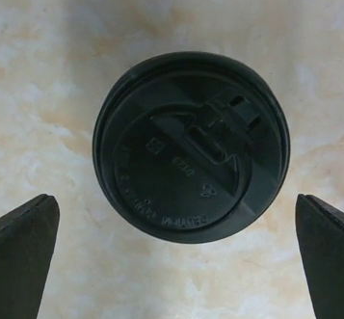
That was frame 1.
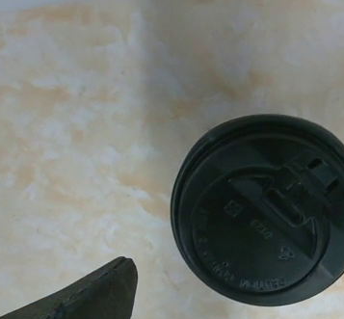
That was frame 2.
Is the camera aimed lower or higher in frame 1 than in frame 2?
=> lower
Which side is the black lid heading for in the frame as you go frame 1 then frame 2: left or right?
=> right
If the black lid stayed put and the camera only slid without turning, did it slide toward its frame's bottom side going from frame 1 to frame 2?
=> no
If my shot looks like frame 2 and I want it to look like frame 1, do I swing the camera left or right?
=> right
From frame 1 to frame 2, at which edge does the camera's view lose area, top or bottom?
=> bottom
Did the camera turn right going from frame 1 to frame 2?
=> no
